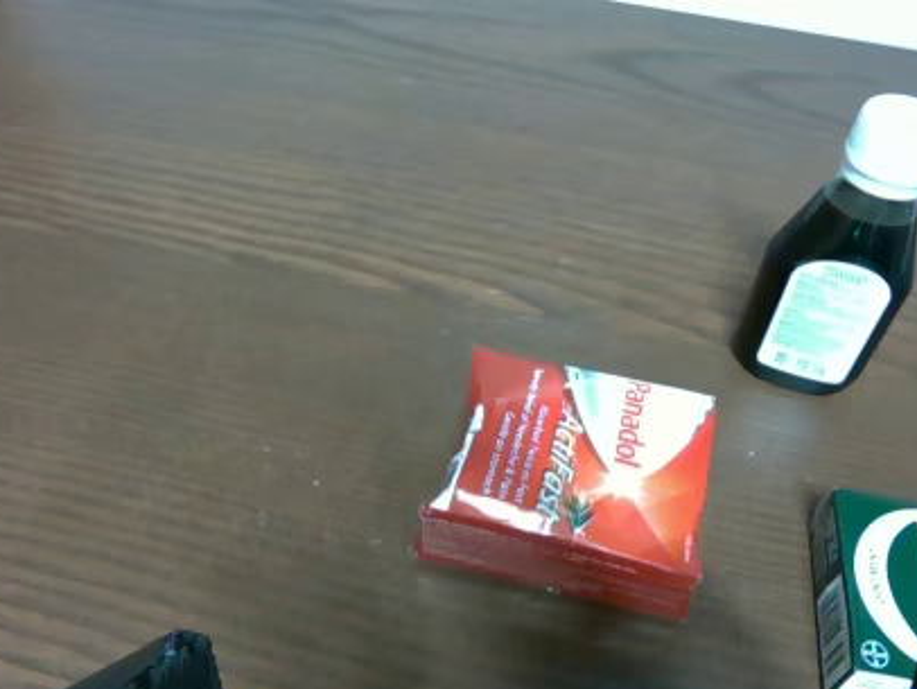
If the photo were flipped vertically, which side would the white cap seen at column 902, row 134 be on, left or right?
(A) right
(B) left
A
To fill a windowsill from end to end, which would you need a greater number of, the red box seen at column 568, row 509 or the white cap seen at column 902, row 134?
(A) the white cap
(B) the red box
A
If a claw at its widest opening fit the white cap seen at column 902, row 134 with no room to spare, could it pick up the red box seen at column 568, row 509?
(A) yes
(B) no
B
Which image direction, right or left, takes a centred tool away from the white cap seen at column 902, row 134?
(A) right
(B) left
B
